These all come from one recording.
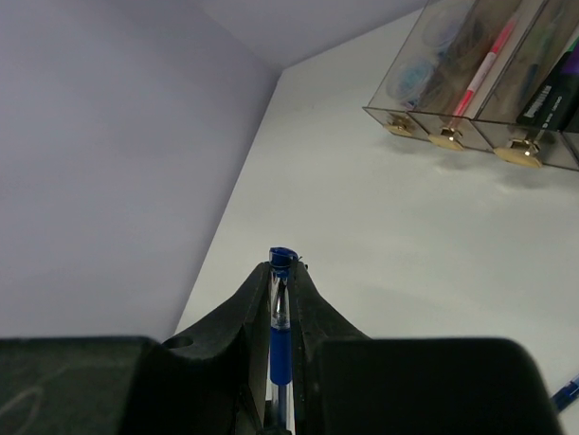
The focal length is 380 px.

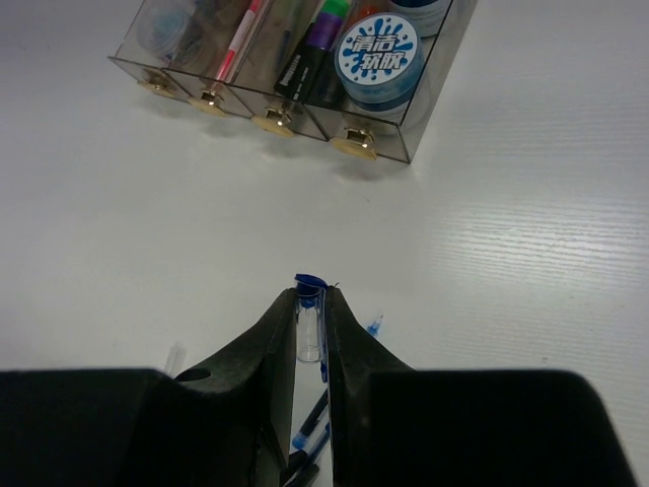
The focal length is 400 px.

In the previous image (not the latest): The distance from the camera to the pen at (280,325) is 150 millimeters.
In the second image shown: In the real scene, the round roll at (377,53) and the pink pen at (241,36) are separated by 202 millimeters, point to point.
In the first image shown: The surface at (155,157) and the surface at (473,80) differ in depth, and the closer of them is the surface at (473,80).
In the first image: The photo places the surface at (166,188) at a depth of 752 millimeters.
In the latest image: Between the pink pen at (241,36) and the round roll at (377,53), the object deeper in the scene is the pink pen.
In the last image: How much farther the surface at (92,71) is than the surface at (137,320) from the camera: 112 millimeters.
